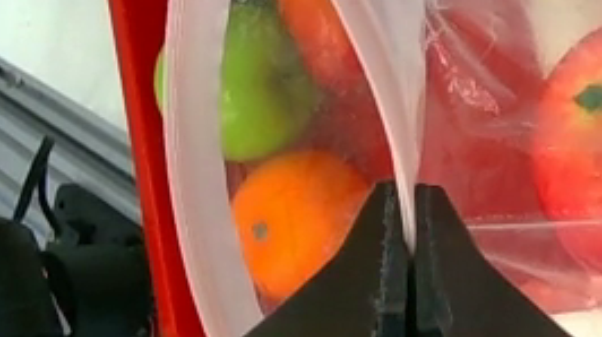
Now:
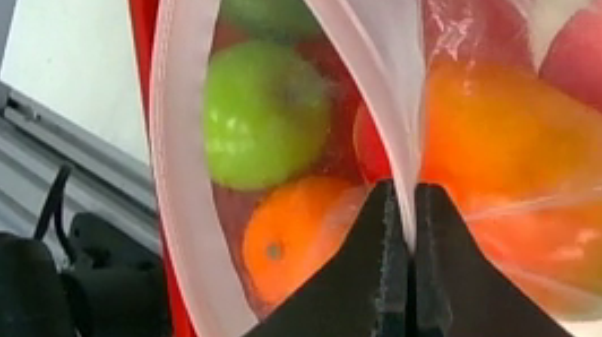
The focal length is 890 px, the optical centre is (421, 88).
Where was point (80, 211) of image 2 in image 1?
[65, 182]
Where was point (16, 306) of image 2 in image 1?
out of view
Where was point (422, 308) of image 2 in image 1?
on the gripper
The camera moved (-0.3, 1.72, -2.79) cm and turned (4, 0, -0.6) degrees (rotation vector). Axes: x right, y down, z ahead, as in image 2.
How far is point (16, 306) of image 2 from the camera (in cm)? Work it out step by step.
In image 1: out of view, so can't triangulate
Estimated depth ≈ 47.5 cm
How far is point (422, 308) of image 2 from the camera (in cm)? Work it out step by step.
In image 1: it moves with the camera, so can't triangulate
Estimated depth ≈ 9.4 cm
